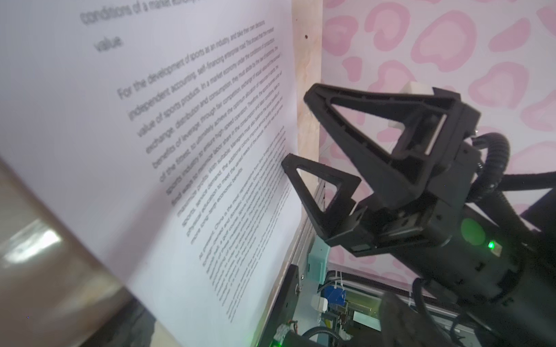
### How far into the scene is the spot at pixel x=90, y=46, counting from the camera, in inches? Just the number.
2.4

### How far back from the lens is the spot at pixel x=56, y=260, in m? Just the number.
0.061

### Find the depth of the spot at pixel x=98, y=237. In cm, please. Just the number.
7.1

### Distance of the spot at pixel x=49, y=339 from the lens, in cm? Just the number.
6.2

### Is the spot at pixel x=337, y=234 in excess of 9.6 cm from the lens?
yes

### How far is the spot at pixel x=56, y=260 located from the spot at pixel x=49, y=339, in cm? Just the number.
2.2

